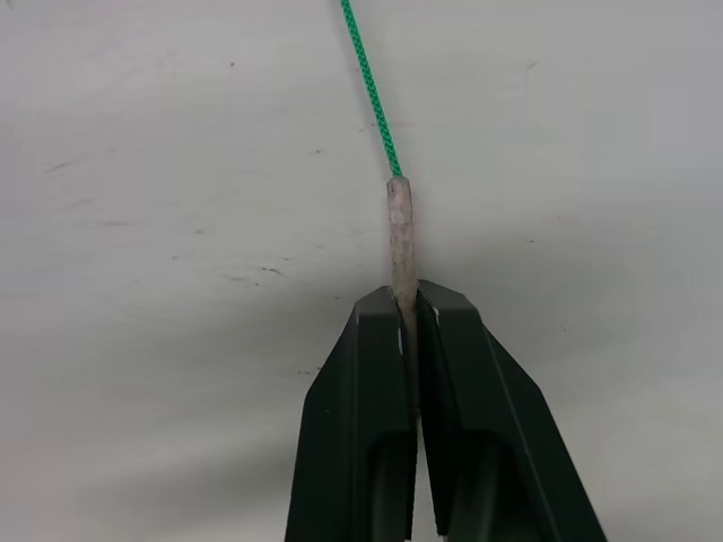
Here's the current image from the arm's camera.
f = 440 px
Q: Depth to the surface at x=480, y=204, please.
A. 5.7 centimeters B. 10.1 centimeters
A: B
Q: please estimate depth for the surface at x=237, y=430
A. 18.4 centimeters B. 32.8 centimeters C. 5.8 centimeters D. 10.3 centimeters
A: D
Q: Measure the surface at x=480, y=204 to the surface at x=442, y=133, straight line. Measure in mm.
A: 18 millimeters
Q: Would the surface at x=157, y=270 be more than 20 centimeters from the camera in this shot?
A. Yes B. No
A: B
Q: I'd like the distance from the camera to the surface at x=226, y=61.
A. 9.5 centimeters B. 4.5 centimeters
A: A
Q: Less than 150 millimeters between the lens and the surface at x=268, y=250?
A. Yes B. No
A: A
